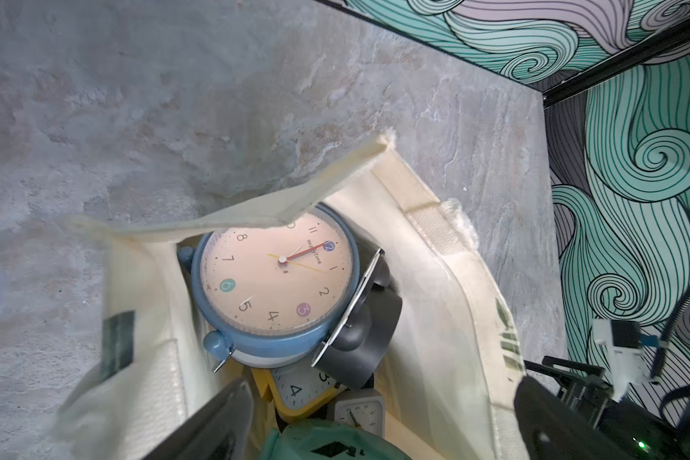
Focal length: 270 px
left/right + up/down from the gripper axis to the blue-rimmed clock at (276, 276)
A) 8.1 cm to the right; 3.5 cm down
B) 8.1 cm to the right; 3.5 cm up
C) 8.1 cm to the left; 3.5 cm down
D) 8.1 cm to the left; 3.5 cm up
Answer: C
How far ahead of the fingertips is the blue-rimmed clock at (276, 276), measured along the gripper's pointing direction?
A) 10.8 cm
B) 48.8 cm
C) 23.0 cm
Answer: A
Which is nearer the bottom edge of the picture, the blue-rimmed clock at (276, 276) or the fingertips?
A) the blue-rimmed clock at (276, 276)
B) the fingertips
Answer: B
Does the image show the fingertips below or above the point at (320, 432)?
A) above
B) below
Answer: A
